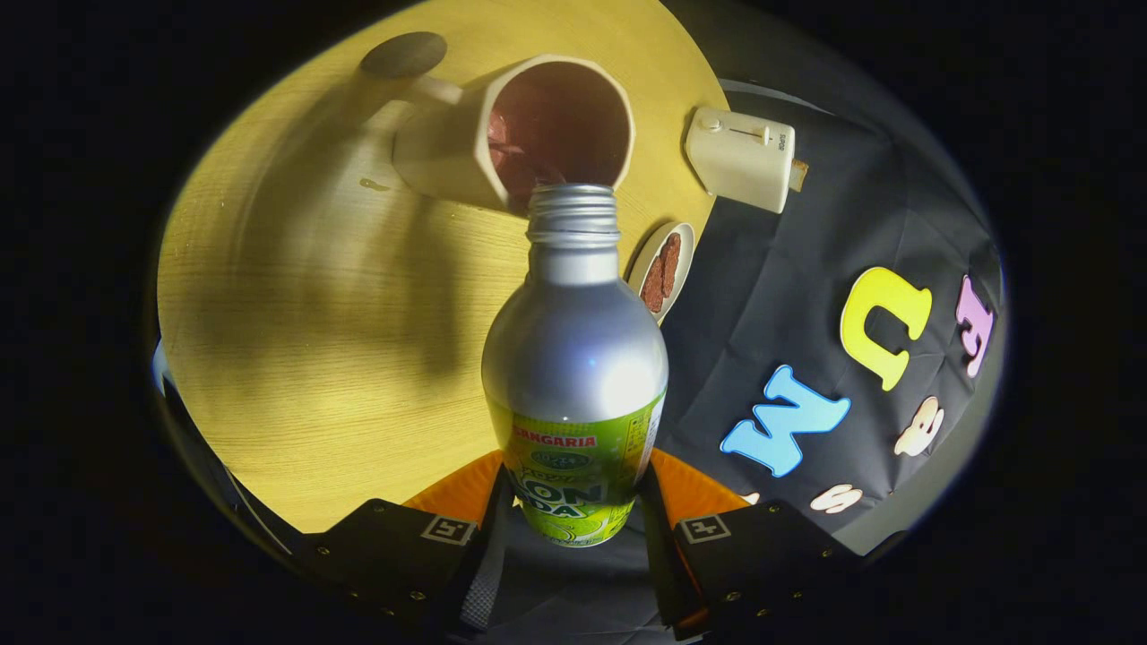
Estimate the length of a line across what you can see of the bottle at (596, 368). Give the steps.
Actual span ≈ 5.8 cm
Opposite edges: (486, 344), (667, 384)
Span in the image = sqrt((667 - 486)^2 + (384 - 344)^2) = 185 px
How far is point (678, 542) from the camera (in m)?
0.062
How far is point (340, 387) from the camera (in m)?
0.163
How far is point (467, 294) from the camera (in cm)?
23.1
